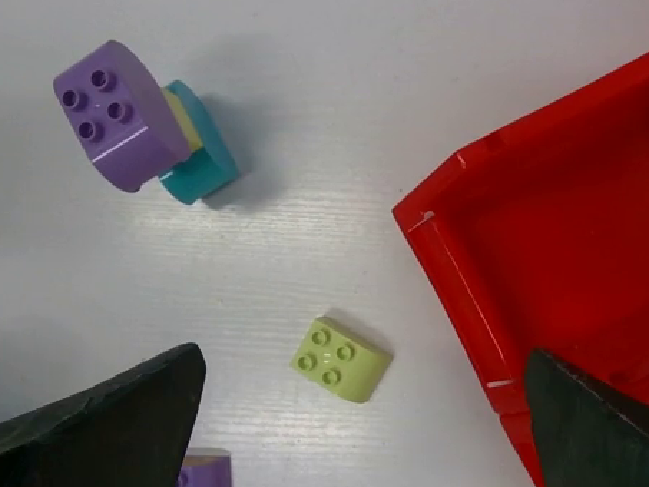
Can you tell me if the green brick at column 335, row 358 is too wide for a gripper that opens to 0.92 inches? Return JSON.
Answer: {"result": true}
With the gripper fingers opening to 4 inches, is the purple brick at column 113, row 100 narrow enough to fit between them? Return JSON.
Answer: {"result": true}
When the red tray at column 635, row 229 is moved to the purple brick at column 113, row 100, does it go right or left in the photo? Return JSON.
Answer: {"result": "left"}
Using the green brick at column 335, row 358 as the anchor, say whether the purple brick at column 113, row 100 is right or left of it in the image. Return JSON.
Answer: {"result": "left"}
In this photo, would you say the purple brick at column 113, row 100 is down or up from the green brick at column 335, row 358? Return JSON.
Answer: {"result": "up"}
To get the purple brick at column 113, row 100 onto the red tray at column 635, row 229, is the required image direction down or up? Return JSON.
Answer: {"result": "down"}
